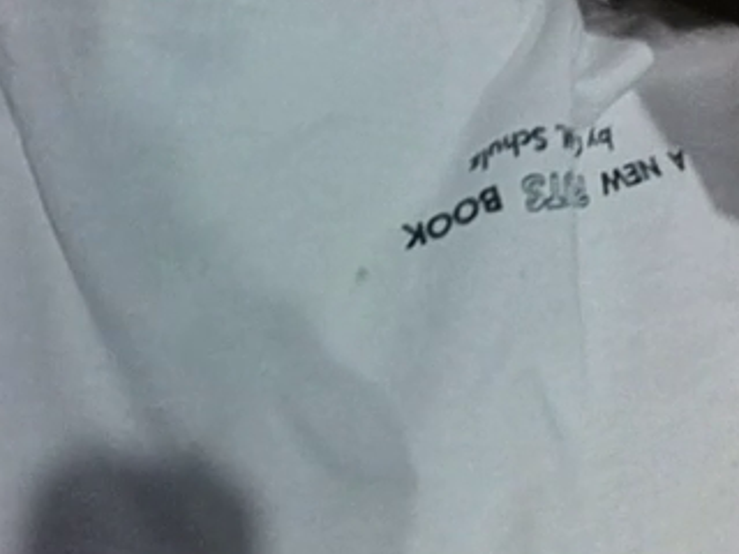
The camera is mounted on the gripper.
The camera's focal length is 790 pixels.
(1) Is the spot at pixel 84,169 or is the spot at pixel 723,26 the farther one from the camera?
Solution: spot at pixel 723,26
(2) Is the spot at pixel 430,61 or is the spot at pixel 368,421 the farther one from the camera?
Solution: spot at pixel 430,61
(3) Is the spot at pixel 220,495 or is the spot at pixel 710,492 the farther one from the camera?
Solution: spot at pixel 710,492
(4) Along the viewing direction, how far away is the spot at pixel 594,121 (mm)? Just the number.
Solution: 172
(5) distance the spot at pixel 368,421 and the spot at pixel 594,121
(in mm) Just the number.
Solution: 87
(6) how far is the spot at pixel 710,492 from the spot at pixel 84,169 in real life
(in mm) Just the number.
Solution: 140
